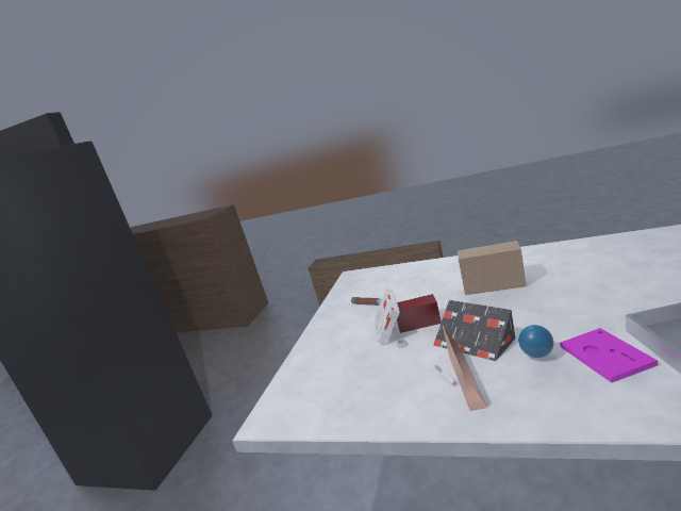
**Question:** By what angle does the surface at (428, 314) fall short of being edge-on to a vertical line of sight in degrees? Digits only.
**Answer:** 0

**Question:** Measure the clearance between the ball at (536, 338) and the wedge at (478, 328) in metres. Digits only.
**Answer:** 0.028

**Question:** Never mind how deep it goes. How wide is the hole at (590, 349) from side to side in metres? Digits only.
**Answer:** 0.023

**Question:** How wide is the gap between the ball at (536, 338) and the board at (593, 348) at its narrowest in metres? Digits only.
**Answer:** 0.019

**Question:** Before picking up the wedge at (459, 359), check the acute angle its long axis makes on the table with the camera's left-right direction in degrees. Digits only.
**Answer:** 88

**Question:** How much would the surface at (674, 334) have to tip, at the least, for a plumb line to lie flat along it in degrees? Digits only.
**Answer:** 90

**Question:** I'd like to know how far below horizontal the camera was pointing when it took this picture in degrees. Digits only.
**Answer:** 18

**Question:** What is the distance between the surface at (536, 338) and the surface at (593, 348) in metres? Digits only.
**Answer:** 0.100

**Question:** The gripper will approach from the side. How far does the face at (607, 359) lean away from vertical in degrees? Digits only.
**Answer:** 90

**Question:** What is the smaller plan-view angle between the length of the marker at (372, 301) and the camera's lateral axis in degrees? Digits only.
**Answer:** 34

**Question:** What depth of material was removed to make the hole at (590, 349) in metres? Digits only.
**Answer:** 0.006

